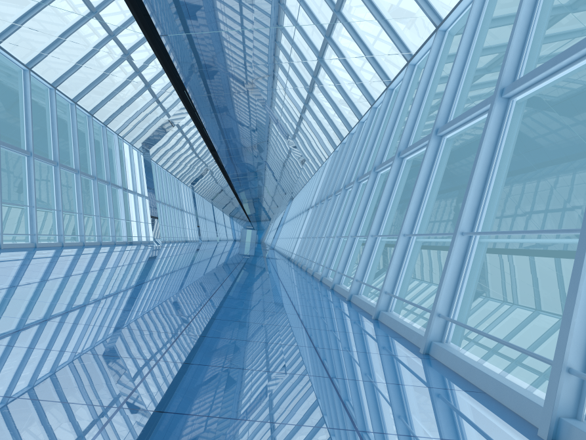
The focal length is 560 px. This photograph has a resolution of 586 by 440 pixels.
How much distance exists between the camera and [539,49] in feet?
122

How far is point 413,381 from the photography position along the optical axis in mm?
3849

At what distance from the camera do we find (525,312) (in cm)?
3101

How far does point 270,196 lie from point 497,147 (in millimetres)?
40981

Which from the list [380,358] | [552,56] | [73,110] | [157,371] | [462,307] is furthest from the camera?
[552,56]

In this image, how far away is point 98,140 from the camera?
37584mm

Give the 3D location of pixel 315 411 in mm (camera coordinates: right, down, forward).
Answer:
(106, 840, 2959)

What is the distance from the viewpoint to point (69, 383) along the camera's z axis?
2.96 m

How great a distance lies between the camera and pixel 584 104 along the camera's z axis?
37839mm

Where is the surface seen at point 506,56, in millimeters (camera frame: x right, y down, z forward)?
(2018, -1485, 5050)

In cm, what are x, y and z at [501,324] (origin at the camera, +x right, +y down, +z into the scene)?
(994, 471, 2935)

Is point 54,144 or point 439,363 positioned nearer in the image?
point 439,363

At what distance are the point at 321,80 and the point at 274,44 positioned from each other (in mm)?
2891

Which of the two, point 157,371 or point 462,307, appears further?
point 462,307

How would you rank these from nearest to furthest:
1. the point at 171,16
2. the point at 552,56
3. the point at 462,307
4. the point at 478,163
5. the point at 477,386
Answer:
the point at 477,386 → the point at 478,163 → the point at 171,16 → the point at 462,307 → the point at 552,56

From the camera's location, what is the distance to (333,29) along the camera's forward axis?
341 inches

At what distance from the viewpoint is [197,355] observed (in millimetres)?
3904

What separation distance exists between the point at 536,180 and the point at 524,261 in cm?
520

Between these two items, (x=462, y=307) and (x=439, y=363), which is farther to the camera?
(x=462, y=307)

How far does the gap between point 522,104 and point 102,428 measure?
36.1 m

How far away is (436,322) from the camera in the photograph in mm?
4941

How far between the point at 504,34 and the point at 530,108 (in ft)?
17.5

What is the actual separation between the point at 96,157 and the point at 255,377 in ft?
117
